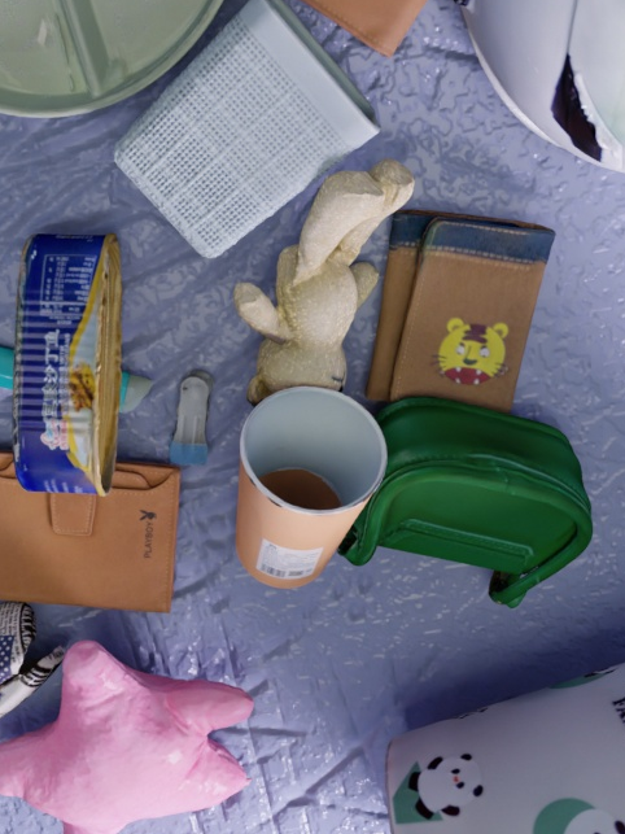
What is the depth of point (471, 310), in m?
0.67
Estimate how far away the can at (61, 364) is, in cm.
67.1
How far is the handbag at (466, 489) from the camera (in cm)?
69.4
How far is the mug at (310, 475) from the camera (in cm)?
67.9
